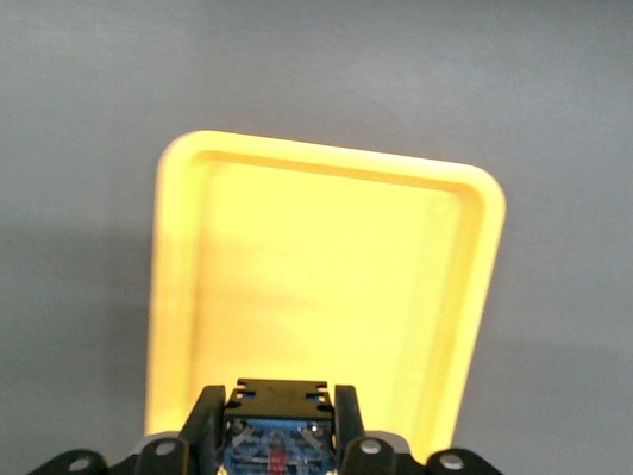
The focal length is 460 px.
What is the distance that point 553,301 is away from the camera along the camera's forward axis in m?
0.41

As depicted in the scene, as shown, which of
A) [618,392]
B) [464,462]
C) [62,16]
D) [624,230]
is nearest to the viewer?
[464,462]

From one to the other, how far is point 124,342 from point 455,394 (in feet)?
0.97

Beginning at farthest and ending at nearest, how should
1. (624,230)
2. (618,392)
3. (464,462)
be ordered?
(618,392)
(624,230)
(464,462)

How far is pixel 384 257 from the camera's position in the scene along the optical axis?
39.3 cm

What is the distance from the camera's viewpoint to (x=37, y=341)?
0.40 metres

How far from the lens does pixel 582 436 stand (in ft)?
1.44

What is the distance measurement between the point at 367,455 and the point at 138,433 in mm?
382

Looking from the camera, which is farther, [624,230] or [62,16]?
[624,230]

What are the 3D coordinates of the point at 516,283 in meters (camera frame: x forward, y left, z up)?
(0.404, -0.174, -0.041)

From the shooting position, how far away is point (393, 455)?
11.3 centimetres

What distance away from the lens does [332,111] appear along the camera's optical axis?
37.0 cm

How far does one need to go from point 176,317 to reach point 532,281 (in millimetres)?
307

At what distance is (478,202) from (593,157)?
0.11 metres

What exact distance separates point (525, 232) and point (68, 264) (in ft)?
1.28

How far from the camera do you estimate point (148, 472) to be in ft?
0.35

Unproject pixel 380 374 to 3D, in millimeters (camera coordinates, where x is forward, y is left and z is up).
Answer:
(415, -57, -124)

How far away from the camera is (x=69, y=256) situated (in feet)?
1.27

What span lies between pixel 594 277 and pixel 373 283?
0.19m

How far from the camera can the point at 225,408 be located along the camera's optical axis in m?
0.14

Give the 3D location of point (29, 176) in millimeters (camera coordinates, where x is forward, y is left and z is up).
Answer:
(371, 238, 50)

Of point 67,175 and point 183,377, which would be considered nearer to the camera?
point 67,175
